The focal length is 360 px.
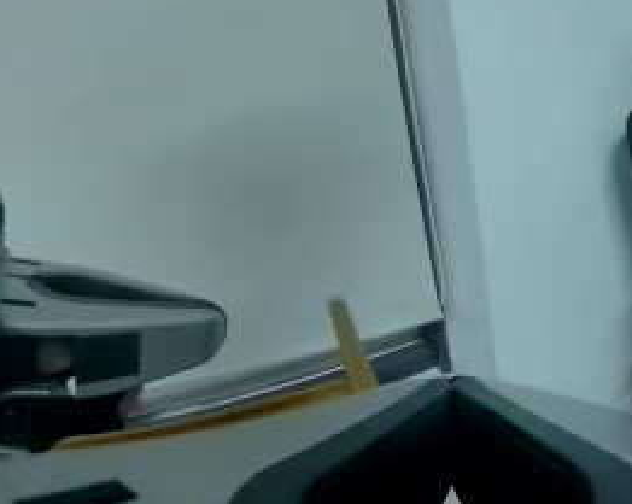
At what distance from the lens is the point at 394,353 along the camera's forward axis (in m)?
0.990

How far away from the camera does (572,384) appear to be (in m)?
0.681

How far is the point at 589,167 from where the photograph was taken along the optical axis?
21.14 inches

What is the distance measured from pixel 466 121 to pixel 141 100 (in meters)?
0.557

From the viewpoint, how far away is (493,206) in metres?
0.526

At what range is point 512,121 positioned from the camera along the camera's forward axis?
1.604 ft

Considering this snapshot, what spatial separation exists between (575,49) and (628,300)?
0.600 metres

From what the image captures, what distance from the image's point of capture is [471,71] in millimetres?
461

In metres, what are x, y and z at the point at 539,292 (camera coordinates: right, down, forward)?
(0.403, 0.088, 0.589)

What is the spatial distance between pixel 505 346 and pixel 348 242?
0.357m

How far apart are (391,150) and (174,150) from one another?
390 mm

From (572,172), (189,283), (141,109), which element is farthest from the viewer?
(189,283)

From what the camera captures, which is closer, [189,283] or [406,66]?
[406,66]

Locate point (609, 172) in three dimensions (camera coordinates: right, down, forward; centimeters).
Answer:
(56.7, -15.0, 54.7)

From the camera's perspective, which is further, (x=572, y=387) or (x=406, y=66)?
(x=572, y=387)

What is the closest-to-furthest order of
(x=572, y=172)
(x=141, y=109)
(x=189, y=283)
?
(x=572, y=172) < (x=141, y=109) < (x=189, y=283)

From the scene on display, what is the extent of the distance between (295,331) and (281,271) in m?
0.127

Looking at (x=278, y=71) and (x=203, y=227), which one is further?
(x=203, y=227)

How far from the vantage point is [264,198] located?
0.679 metres

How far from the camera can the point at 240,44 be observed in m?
0.605

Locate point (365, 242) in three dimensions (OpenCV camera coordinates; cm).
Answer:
(9.3, -1.8, 70.5)

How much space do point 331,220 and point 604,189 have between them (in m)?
0.550

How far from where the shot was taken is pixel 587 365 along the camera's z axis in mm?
675
